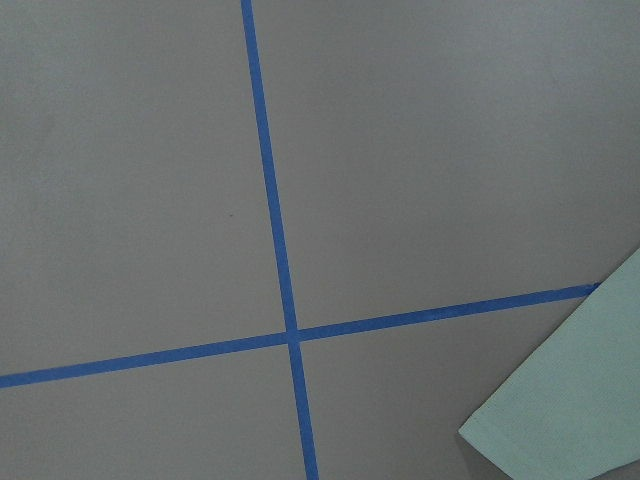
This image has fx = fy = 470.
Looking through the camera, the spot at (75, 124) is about 42 cm away.
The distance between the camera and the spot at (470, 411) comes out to 39 cm.
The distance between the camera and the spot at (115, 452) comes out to 38 cm.
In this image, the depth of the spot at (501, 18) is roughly 45 cm.
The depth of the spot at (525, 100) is 43 cm.
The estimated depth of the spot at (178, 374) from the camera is 39 cm.
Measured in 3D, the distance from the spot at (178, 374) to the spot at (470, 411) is 25 cm.
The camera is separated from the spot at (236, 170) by 42 cm.
